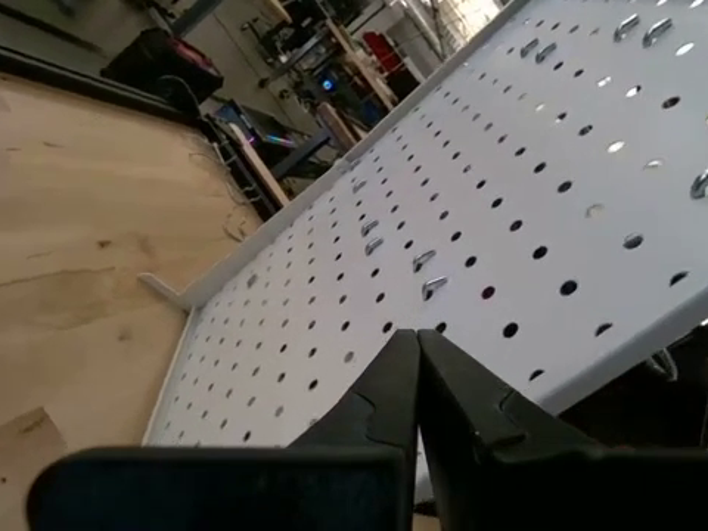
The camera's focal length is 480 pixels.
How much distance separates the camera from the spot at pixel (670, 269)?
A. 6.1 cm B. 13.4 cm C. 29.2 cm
B.

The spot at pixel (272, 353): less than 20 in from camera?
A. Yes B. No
A.

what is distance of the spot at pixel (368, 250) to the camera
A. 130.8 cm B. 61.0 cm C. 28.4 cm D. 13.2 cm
C.

